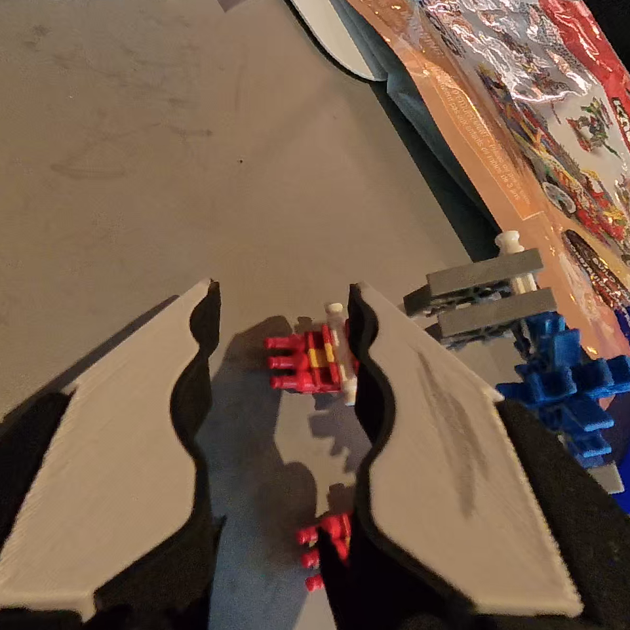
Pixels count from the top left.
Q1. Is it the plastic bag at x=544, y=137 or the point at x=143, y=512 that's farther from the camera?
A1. Probably the plastic bag at x=544, y=137.

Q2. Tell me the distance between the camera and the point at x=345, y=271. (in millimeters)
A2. It's roughly 206 mm from the lens.

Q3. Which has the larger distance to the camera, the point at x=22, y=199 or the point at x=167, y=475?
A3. The point at x=22, y=199 is the more distant one.

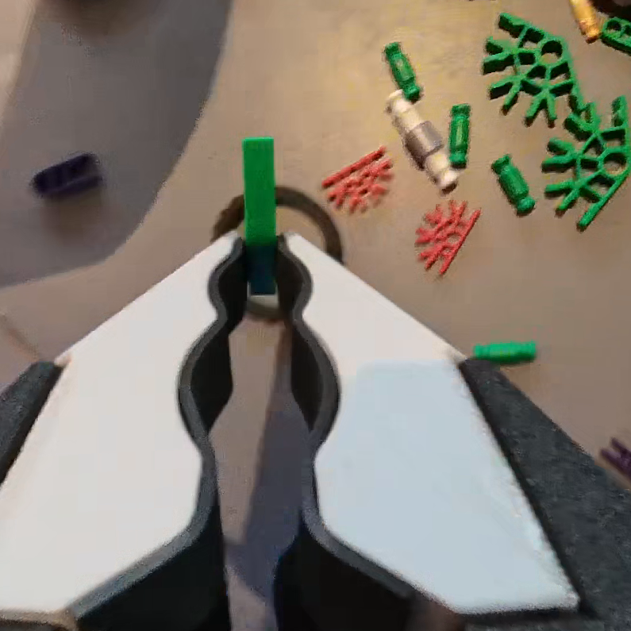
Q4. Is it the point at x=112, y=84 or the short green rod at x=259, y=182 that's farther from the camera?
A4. Probably the point at x=112, y=84.

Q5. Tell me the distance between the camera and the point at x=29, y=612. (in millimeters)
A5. It's roughly 61 mm from the lens.

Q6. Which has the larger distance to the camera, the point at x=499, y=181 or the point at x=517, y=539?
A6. The point at x=499, y=181 is the more distant one.

